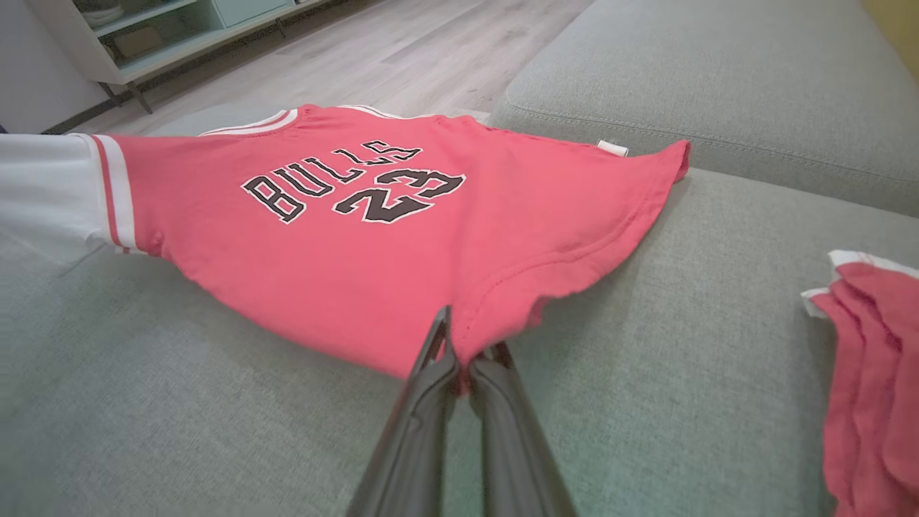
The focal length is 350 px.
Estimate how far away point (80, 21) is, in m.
1.255
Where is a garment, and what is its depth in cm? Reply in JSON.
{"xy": [349, 216], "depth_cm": 23.7}
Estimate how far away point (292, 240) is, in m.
0.220
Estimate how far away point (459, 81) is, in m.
1.370
